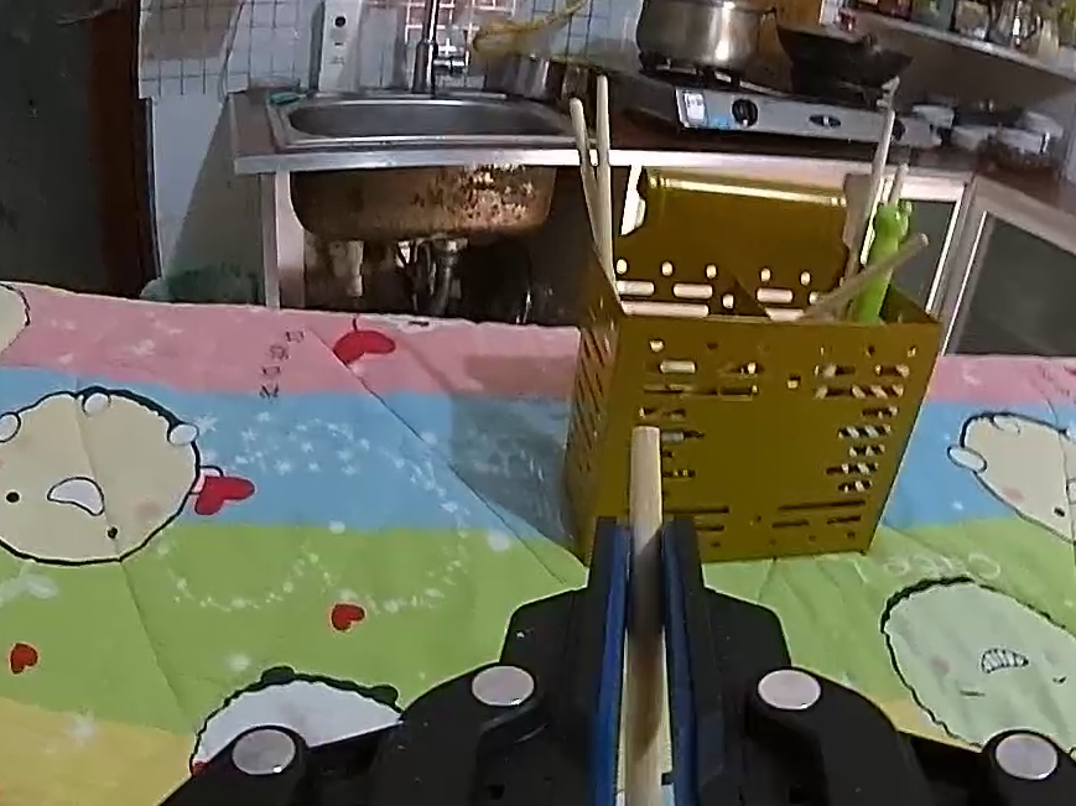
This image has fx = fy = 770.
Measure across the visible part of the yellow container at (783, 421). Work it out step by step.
Actual size: about 18.1 cm
Edges: (735, 559), (776, 187)
Apparent size = sqrt((776 - 735)^2 + (559 - 187)^2) = 374 px
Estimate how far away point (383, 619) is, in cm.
28.8
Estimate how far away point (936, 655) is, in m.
0.31
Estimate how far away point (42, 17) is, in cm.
103.7
